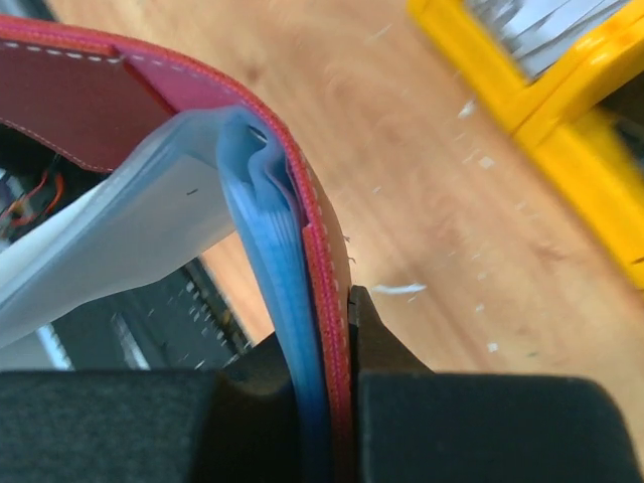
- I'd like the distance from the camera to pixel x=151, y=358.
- 33.8 centimeters
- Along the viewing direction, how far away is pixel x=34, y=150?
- 35.3 centimeters
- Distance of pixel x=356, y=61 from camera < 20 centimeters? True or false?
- false
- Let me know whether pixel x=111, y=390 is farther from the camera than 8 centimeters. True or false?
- false
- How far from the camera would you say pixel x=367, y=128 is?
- 31.9 centimeters
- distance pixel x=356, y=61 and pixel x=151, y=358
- 27.4 centimeters
